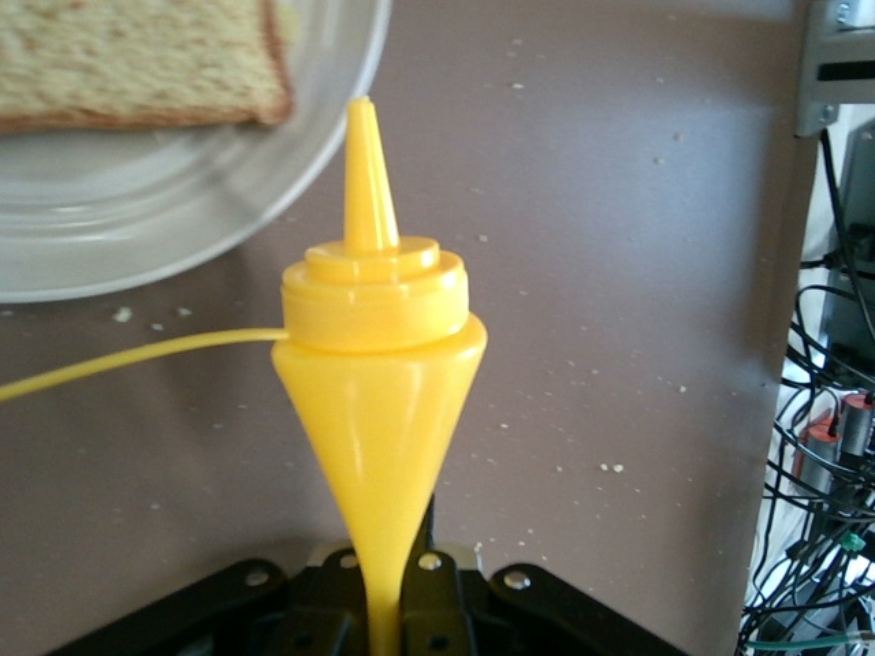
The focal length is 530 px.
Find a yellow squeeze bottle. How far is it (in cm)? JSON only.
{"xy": [378, 361], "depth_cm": 10.3}
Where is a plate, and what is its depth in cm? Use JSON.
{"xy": [107, 211], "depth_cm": 15.7}
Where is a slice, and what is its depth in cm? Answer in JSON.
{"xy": [114, 64], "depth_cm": 13.6}
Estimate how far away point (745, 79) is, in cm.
31.5
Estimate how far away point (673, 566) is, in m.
0.494
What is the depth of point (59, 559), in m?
0.191
